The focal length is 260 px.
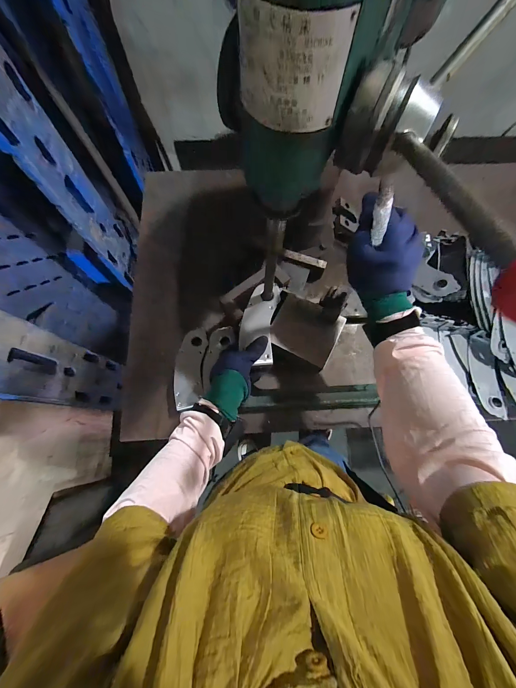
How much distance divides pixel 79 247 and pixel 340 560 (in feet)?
3.15

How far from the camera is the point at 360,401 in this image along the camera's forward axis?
1.888 ft

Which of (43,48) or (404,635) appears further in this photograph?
(43,48)

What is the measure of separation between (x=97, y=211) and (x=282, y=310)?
1.980ft

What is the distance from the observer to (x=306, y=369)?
55.2 centimetres

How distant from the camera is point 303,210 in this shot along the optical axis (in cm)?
59.1

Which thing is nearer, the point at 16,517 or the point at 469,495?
the point at 469,495

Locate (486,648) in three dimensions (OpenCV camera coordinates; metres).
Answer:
(0.128, 0.171, 0.147)

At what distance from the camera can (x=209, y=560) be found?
8.09 inches

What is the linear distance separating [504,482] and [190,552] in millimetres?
278

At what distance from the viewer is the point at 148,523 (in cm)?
29.4

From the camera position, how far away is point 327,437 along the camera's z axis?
1.22 m

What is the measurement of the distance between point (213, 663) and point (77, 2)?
1.14 metres

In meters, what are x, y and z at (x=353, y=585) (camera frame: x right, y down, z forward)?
(0.068, 0.170, 0.184)

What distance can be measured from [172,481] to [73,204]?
2.224 ft

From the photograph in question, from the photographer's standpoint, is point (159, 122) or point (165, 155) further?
point (165, 155)

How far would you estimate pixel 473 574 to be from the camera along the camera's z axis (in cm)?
19.2

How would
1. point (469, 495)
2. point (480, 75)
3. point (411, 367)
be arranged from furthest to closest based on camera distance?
point (480, 75)
point (411, 367)
point (469, 495)

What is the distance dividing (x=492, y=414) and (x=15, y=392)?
0.95 meters

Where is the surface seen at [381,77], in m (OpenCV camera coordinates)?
(0.093, -0.200, 0.196)

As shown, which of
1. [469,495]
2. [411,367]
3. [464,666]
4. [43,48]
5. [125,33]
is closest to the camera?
[464,666]

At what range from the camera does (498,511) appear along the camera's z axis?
0.21m

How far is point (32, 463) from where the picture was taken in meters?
0.72
